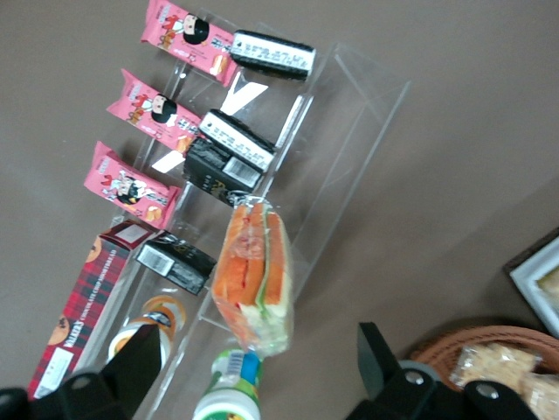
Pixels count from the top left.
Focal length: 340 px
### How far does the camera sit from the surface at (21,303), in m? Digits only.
0.497

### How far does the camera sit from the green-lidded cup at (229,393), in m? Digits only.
0.271

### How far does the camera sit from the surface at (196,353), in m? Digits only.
0.507

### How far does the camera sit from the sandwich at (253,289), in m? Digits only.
0.226

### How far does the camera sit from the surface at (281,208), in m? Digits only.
0.470

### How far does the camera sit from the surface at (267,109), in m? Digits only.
0.446

